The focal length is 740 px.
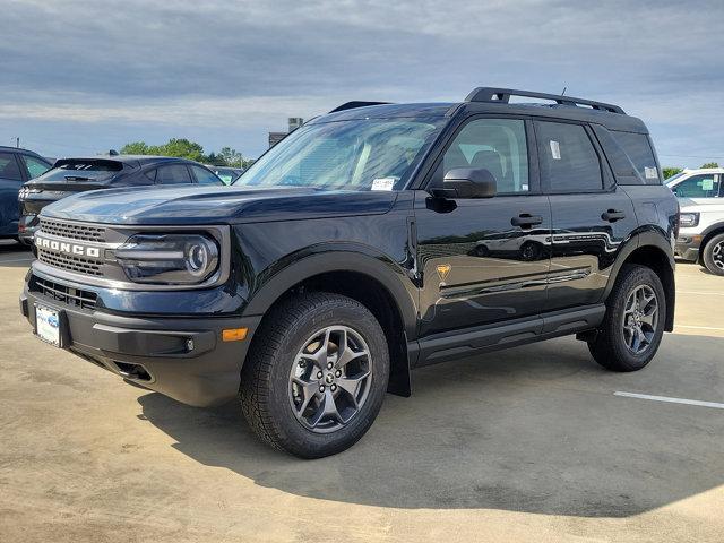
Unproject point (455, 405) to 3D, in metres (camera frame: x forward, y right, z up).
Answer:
(4.47, 0.57, -0.81)

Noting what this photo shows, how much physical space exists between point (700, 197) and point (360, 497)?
10.9 metres

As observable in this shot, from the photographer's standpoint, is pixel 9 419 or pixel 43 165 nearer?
pixel 9 419

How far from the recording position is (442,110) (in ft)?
14.0

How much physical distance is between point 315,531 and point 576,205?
286 cm

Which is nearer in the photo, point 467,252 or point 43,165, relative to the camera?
point 467,252

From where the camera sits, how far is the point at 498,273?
4.23 metres

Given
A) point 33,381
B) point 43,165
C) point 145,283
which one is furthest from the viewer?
point 43,165

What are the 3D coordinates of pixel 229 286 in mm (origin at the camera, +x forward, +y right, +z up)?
(3121, -564, -65)

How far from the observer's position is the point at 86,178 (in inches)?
377

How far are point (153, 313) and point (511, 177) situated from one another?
2.39m

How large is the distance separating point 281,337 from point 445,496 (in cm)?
99

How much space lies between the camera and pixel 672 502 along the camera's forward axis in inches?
125

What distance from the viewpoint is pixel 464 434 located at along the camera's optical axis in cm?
394

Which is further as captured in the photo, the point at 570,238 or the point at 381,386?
the point at 570,238

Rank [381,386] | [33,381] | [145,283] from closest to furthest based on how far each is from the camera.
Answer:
1. [145,283]
2. [381,386]
3. [33,381]

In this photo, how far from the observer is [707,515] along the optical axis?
3062 mm

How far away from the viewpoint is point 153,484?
10.5 ft

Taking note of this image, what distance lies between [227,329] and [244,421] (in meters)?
1.14

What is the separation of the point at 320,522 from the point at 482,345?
5.50 ft

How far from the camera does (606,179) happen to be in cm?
513

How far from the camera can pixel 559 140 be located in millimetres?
4859

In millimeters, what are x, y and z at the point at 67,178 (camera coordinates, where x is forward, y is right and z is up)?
(9516, -3814, 1208)
